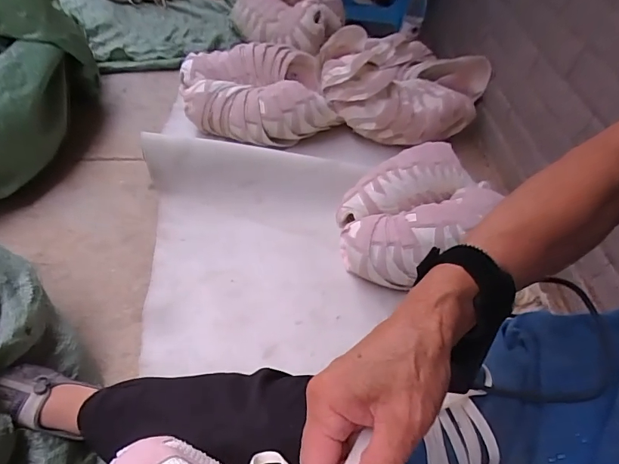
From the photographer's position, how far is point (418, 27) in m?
1.514

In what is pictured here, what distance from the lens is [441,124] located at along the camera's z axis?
117.3 centimetres

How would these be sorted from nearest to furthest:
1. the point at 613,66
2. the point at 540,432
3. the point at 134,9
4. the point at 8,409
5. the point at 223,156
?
the point at 540,432
the point at 8,409
the point at 613,66
the point at 223,156
the point at 134,9

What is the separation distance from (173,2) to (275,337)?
1.613m

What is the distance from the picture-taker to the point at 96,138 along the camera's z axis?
1197mm

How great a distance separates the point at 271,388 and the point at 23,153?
906 mm

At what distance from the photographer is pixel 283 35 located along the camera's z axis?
141.6cm

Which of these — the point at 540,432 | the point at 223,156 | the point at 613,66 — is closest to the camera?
the point at 540,432

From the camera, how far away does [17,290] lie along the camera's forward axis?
622mm

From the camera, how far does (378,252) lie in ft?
2.585

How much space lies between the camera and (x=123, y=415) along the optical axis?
1.688 feet

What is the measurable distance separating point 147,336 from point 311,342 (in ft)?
0.997

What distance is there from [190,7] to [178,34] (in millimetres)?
266

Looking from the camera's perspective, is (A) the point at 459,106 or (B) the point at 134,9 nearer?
(A) the point at 459,106

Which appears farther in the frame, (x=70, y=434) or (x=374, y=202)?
(x=374, y=202)

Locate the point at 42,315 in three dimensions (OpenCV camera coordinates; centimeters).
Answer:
(-41.8, 13.2, 63.5)

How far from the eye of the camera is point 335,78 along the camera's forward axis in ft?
3.882

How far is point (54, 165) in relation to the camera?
3.538 feet

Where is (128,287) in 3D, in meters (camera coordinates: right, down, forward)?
(-0.368, 0.115, 0.836)

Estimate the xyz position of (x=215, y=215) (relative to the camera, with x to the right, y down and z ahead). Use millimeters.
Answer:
(-218, -32, 982)

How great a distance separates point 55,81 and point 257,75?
0.526m

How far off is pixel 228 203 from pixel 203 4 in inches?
49.47

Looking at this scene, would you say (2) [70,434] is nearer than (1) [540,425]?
No
